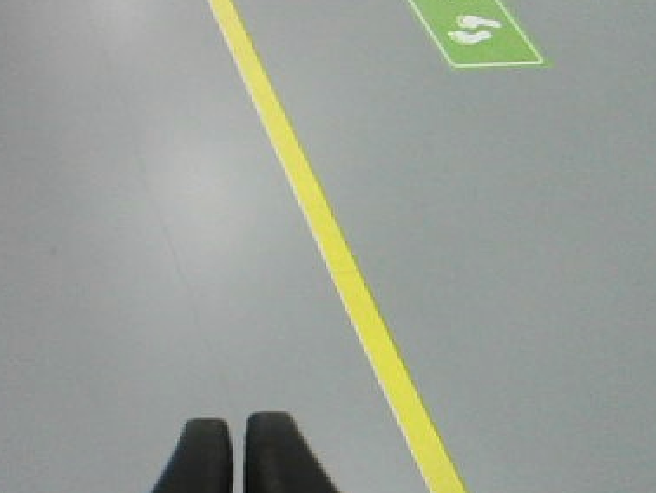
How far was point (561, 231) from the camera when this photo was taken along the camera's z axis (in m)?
1.73

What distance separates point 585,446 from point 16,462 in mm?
870

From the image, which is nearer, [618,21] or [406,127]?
[406,127]

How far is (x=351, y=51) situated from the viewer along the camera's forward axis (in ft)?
6.28

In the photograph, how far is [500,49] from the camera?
82.63 inches

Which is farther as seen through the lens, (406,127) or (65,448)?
(406,127)

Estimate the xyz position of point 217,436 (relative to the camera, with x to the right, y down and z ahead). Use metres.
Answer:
(-0.014, 0.025, 0.109)

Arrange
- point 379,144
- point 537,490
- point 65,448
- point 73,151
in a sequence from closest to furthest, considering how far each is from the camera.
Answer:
1. point 65,448
2. point 537,490
3. point 73,151
4. point 379,144

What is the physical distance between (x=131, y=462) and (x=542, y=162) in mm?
1117

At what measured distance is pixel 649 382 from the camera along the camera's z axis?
153.5 cm

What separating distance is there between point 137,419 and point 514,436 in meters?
0.59

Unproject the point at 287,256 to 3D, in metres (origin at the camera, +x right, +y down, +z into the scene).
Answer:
(-0.070, 0.017, 1.466)

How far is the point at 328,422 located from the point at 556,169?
0.86 metres

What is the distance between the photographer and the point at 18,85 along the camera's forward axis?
1.53m

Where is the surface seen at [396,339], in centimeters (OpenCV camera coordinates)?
(11.1, 15.3, 141.9)

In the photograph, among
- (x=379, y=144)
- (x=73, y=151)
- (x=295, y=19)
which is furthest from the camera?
(x=295, y=19)

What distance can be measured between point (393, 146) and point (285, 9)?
453mm

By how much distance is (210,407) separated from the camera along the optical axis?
1.23 metres

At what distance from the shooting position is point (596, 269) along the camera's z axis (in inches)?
66.40

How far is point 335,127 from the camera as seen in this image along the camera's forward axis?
5.671 feet

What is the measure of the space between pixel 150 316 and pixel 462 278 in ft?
1.89

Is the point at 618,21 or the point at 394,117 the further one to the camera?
the point at 618,21

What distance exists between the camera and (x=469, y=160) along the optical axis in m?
1.79
